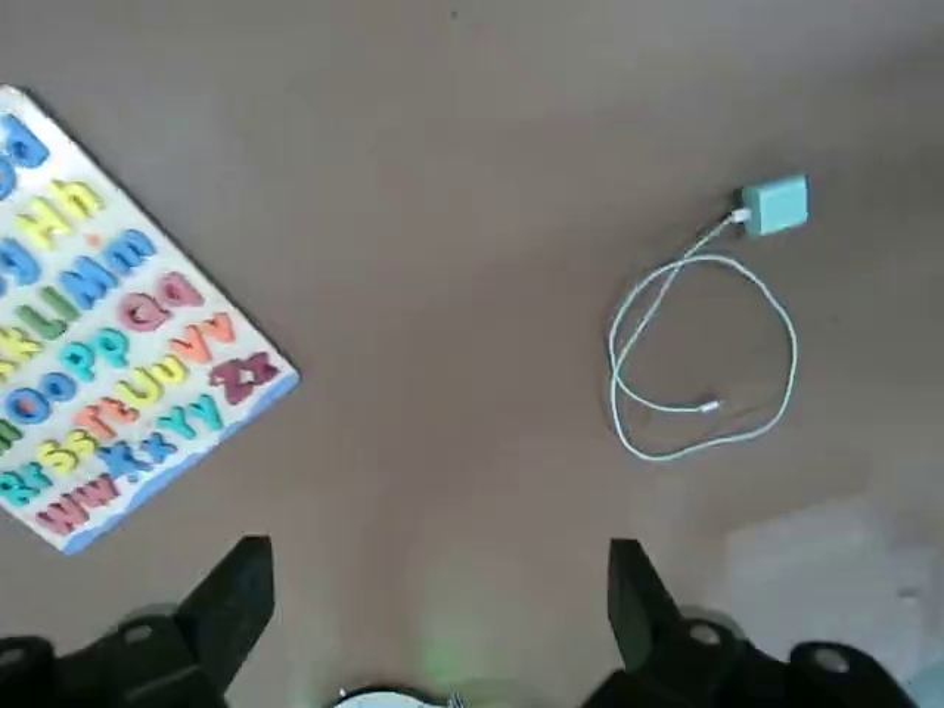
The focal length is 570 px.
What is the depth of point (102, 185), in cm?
43.7
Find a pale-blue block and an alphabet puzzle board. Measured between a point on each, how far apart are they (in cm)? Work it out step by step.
Pale-blue block: pixel (778, 205), depth ≈ 48.1 cm
Alphabet puzzle board: pixel (133, 368), depth ≈ 49.2 cm
Gap in the image plane ≈ 56.9 cm
Depth gap = 49.2 − 48.1 = 1.1 cm
Straight-line distance = √(gap in the image plane² + depth gap²) = √(56.9² + 1.1²) = 56.9 cm
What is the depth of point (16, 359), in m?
0.48
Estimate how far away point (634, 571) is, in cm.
12.0
